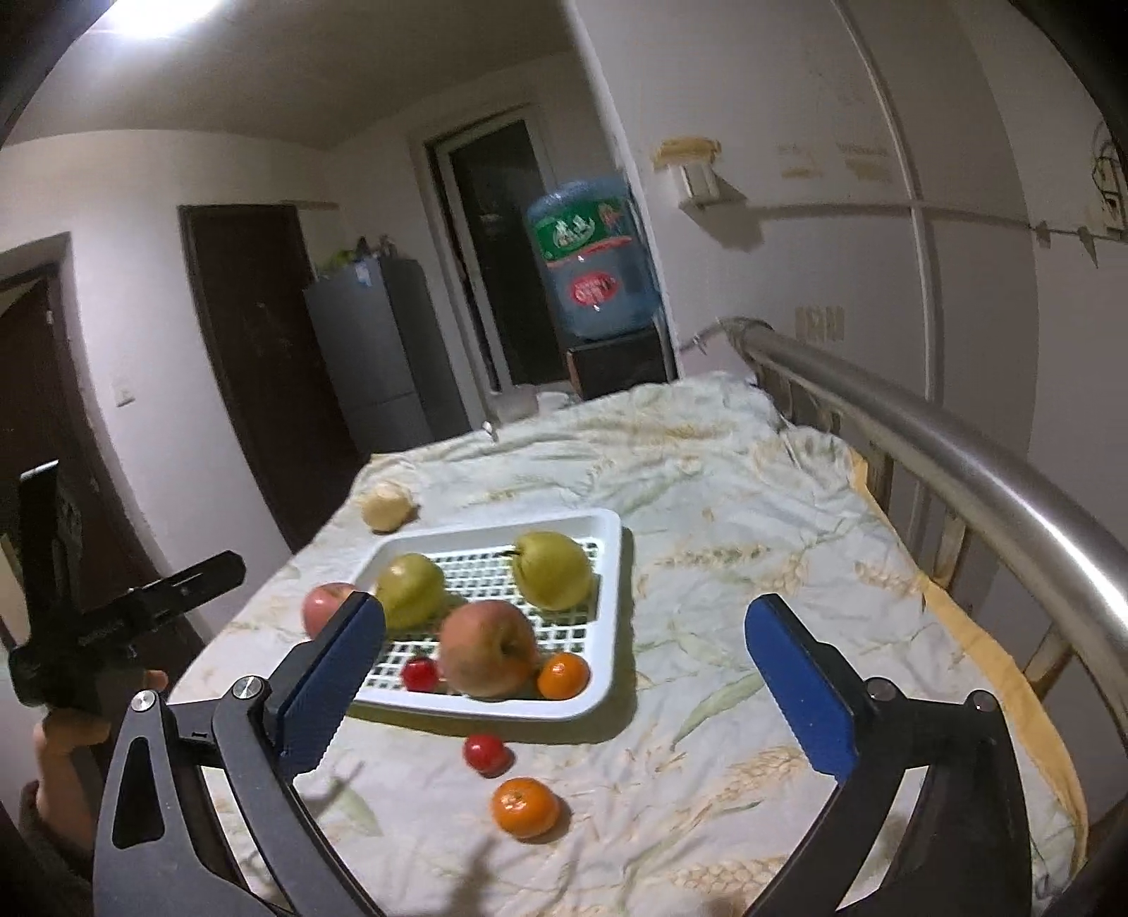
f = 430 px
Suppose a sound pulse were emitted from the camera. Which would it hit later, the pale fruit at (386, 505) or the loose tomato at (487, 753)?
the pale fruit
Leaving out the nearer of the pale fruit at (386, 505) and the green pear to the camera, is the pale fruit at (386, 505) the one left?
yes
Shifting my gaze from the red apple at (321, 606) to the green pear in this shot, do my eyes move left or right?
right
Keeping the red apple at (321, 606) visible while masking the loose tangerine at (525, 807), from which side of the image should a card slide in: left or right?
right
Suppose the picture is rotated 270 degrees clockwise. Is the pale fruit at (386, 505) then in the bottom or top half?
bottom
